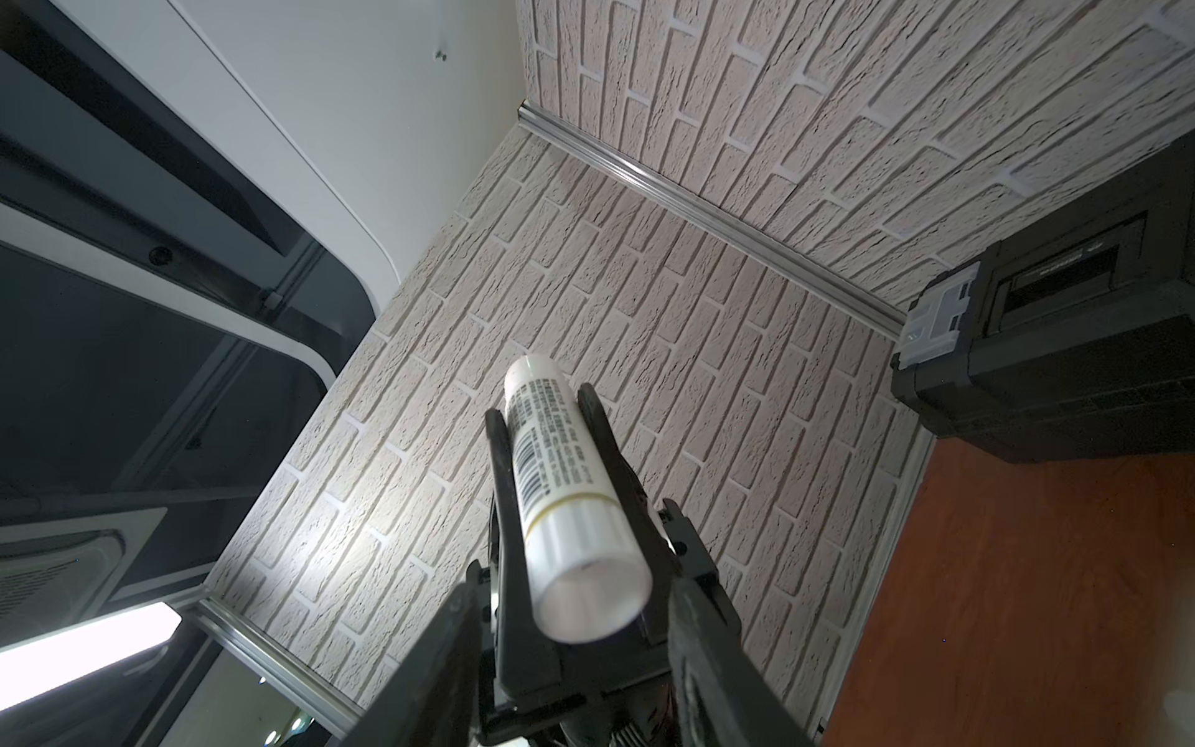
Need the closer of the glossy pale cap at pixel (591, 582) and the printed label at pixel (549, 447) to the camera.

Of the glossy pale cap at pixel (591, 582) and the printed label at pixel (549, 447), nearest the camera position is the glossy pale cap.

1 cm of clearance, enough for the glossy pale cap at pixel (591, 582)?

No

